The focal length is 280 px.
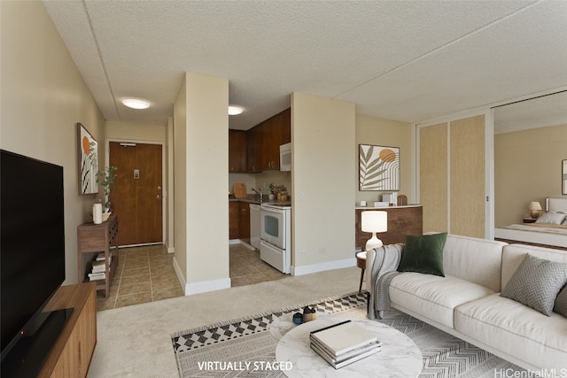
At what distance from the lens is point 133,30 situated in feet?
7.36

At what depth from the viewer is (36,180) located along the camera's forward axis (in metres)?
1.31

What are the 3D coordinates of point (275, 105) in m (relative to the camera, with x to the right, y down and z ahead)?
(-0.12, -1.31, 4.35)

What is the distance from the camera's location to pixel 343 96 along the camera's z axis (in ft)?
13.1

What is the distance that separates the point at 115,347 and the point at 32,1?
244 centimetres

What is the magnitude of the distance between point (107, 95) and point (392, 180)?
4906mm

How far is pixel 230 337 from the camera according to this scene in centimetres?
219

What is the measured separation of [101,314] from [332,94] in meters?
3.70

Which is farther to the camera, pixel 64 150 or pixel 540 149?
pixel 540 149

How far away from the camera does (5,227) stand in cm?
102

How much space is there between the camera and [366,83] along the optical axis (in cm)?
348

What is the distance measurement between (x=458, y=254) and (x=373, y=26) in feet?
6.88

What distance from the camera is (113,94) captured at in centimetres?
372

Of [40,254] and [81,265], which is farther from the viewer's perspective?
[81,265]

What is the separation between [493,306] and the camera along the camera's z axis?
179cm

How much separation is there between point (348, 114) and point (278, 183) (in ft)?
6.60

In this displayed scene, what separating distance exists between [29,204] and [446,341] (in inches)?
109

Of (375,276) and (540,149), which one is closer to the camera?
(375,276)

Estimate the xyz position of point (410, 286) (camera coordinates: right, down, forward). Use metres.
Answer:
(1.01, 0.78, 2.20)

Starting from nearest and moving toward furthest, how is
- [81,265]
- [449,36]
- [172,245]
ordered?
[449,36] → [81,265] → [172,245]

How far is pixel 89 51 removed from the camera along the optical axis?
8.47 ft

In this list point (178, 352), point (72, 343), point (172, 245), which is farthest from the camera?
point (172, 245)

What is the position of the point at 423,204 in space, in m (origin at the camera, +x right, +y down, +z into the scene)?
(2.75, 0.31, 5.45)
